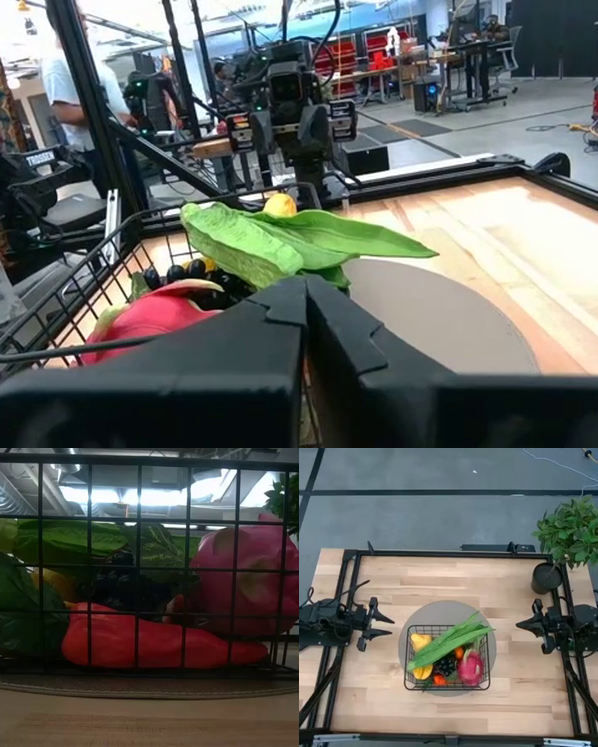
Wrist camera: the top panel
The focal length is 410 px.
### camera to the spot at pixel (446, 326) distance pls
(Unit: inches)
Roughly 14.6 inches.

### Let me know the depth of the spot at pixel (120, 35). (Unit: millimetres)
Roughly 3553 millimetres.

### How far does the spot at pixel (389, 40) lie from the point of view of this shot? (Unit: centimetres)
Roughly 511.5 centimetres.

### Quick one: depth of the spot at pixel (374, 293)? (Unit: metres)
Roughly 0.445 metres.

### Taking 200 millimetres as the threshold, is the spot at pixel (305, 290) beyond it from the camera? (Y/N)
N.

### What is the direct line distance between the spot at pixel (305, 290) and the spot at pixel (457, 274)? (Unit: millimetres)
Roughly 416 millimetres.

